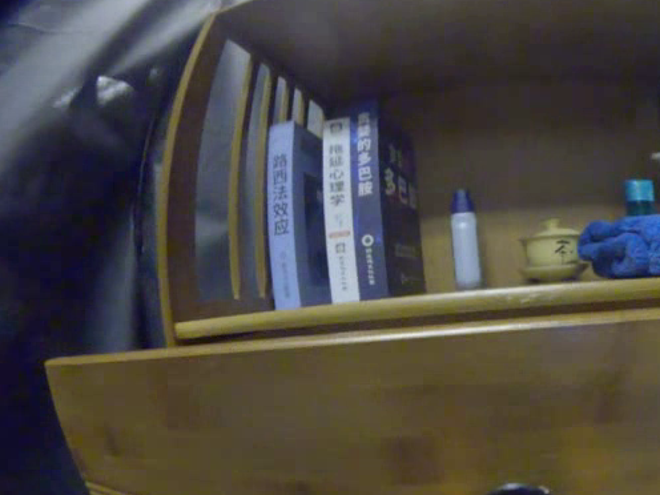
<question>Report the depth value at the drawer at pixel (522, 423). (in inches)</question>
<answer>Approximately 4.7 in.</answer>
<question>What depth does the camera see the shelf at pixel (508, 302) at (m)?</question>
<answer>About 0.239 m.</answer>
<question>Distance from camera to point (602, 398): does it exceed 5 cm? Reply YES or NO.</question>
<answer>YES</answer>
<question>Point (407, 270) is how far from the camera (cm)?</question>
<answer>Somewhere near 55.5 cm.</answer>
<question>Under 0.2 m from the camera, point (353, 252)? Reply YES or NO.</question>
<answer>NO</answer>
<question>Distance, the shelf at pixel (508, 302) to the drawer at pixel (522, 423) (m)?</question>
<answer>I get 0.132 m.</answer>
